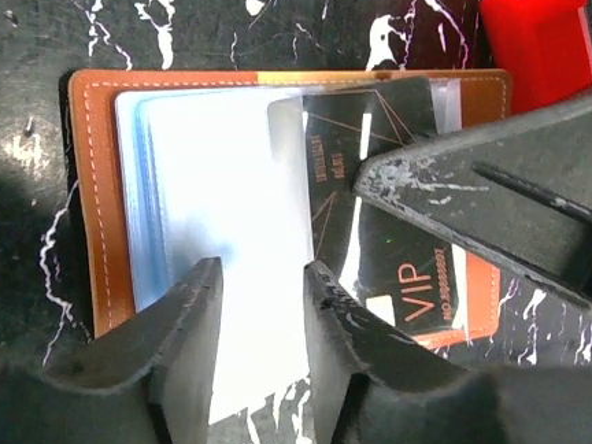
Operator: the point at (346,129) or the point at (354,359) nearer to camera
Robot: the point at (354,359)
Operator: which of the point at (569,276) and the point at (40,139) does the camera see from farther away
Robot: the point at (569,276)
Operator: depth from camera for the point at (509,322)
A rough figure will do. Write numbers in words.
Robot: eleven inches
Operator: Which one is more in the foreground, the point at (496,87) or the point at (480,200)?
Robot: the point at (480,200)
